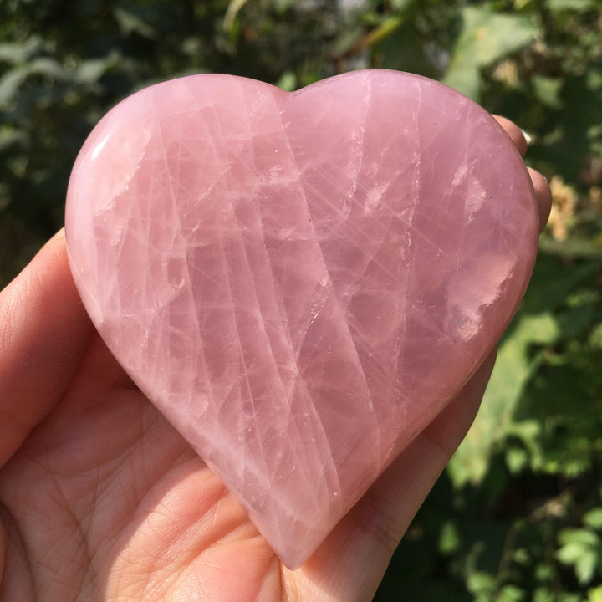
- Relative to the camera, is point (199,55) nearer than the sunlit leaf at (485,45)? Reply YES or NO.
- NO
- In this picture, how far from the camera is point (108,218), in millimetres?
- Depth: 461 millimetres.
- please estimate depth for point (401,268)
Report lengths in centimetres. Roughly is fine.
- The depth is 45 centimetres.
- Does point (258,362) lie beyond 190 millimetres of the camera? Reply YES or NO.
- YES
